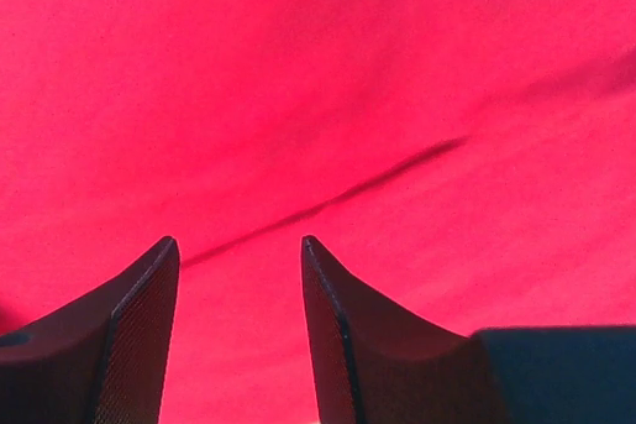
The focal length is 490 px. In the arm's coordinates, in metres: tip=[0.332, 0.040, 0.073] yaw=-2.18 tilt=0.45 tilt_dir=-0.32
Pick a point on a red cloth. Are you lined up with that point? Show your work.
Red cloth: at (397, 73)
Going straight down, the gripper lands at: (261, 170)
Error right in the picture ≈ 0.050 m
Error up in the picture ≈ 0.041 m
Picture right, in the arm's axes = (cos(yaw), sin(yaw)) = (cos(-2.18), sin(-2.18)) = (-0.572, -0.820)
Picture up, in the arm's axes = (-sin(yaw), cos(yaw)) = (0.820, -0.572)
Move = error right × picture right + error up × picture up = 0.050 × (-0.572, -0.820) + 0.041 × (0.820, -0.572) = (0.005, -0.064) m
New position = tip + move = (0.332, 0.040) + (0.005, -0.064) = (0.337, -0.024) m
Length of the move = √(0.005² + (-0.064)²) = 0.064 m
Lined up (within 0.02 m)? 0.064 ≥ 0.02, so no
